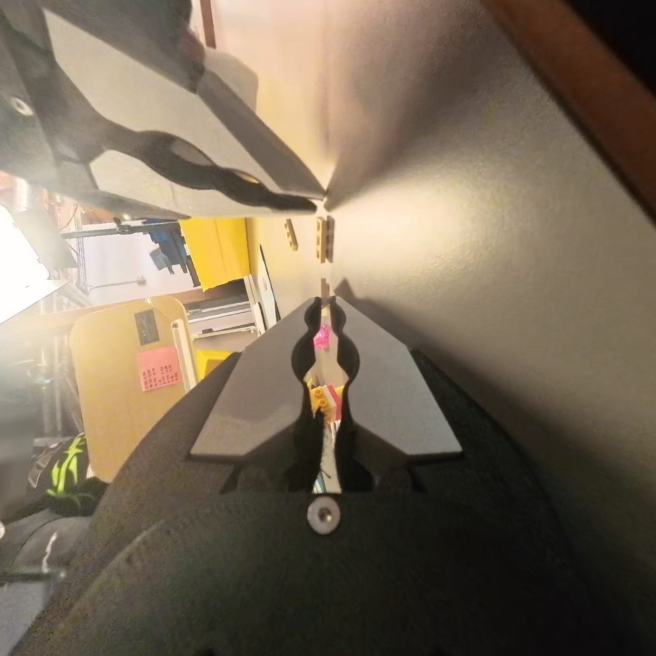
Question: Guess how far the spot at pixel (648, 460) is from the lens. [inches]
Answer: approx. 1.8 in

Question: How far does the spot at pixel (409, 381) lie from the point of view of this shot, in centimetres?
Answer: approx. 8.4 cm

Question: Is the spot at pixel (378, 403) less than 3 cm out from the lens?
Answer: no

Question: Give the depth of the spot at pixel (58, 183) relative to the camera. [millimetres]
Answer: approx. 128 mm

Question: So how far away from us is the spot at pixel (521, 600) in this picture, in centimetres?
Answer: approx. 4.1 cm

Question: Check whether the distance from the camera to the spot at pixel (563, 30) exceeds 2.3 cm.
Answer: yes

